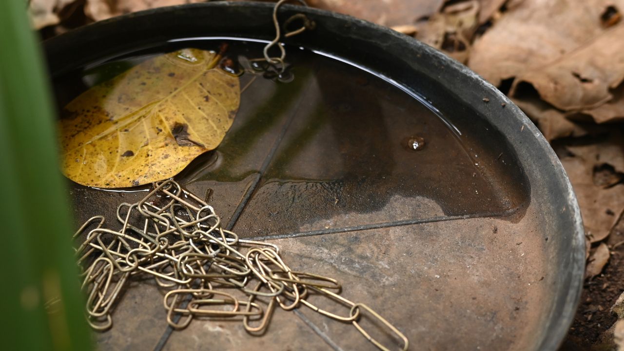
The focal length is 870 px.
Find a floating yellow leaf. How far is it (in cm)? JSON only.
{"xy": [148, 120], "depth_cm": 53.0}
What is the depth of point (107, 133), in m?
0.522
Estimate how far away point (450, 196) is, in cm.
49.9
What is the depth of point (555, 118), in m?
0.617
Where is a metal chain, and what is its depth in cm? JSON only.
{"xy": [196, 266], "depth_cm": 46.1}
